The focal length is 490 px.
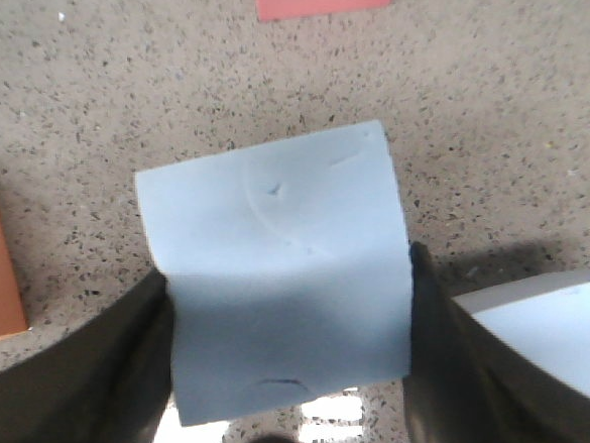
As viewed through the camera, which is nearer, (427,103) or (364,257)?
(364,257)

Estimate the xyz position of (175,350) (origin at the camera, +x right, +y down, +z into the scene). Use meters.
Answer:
(-0.026, 0.028, 0.109)

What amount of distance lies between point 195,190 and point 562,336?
119 millimetres

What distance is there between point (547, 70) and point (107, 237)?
0.690 feet

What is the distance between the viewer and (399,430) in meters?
0.20

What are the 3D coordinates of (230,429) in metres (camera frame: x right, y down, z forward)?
(-0.025, 0.082, 0.200)

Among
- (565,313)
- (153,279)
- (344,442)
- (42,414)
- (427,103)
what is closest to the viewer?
(42,414)

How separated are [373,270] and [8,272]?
157 millimetres

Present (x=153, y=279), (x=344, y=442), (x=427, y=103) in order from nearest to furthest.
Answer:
(x=153, y=279)
(x=344, y=442)
(x=427, y=103)

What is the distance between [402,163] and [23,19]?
18.0 centimetres

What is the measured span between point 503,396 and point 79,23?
8.81 inches

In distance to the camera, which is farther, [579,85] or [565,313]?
[579,85]

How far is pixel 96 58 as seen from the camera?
8.57 inches

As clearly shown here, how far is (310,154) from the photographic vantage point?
4.41 inches

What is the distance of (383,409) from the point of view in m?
0.20

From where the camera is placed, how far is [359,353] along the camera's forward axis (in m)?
0.11

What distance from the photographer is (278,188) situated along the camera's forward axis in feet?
0.36

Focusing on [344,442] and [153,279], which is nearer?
[153,279]

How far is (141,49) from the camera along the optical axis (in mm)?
219

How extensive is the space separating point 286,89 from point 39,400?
0.579 ft

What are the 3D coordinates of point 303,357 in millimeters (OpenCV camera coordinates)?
(2, 30, 111)

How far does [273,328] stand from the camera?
0.358 feet

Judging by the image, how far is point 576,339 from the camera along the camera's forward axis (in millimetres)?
152
